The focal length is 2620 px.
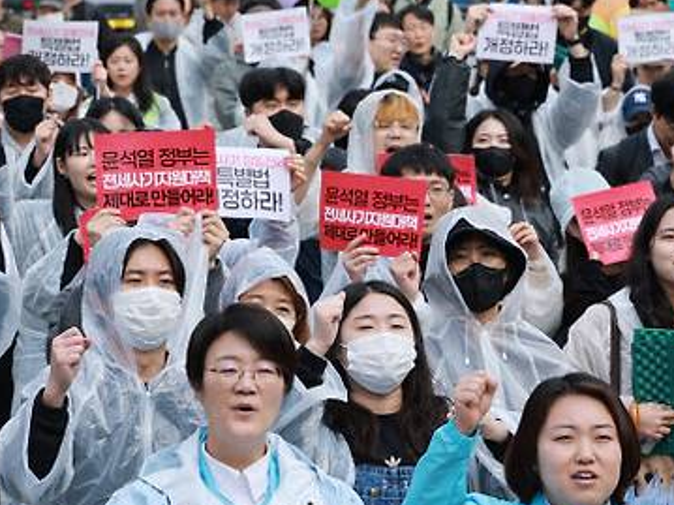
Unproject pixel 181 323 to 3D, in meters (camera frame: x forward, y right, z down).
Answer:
(6.66, -0.40, 0.18)

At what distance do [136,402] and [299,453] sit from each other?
3.47 ft

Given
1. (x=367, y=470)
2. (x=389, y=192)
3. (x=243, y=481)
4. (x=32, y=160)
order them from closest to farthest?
(x=243, y=481) → (x=367, y=470) → (x=389, y=192) → (x=32, y=160)

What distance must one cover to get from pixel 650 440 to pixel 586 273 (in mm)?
2185

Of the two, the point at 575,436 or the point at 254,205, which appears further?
the point at 254,205

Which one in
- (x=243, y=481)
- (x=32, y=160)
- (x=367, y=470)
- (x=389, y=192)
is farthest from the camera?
(x=32, y=160)

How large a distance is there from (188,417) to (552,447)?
4.39ft

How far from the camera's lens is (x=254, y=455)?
526 cm

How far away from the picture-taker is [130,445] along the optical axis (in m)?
6.29

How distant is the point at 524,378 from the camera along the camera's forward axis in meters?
7.04

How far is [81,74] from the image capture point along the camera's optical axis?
41.6 ft

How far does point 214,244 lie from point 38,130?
2214 millimetres

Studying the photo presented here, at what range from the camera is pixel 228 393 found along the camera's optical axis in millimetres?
5305

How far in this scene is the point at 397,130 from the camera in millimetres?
9412

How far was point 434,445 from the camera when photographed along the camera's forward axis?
5194mm

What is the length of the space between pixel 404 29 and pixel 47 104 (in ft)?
10.3

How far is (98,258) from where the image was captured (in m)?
6.70

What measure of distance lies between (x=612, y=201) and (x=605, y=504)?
3.25 meters

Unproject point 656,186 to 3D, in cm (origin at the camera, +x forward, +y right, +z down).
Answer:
(945, 114, -24)

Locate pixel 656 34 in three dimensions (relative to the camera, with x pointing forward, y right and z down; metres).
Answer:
(12.72, 1.54, -1.05)

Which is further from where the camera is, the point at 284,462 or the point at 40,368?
the point at 40,368

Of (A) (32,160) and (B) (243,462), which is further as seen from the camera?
(A) (32,160)

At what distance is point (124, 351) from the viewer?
21.3 ft
